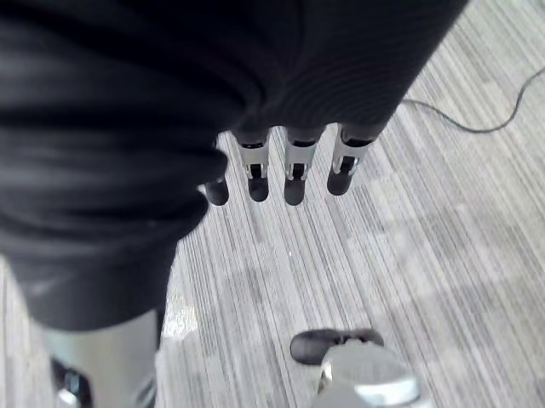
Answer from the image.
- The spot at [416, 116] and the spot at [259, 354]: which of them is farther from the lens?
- The spot at [416, 116].
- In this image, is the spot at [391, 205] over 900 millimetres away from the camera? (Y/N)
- N.
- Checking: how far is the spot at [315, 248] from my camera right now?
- Approx. 629 millimetres.
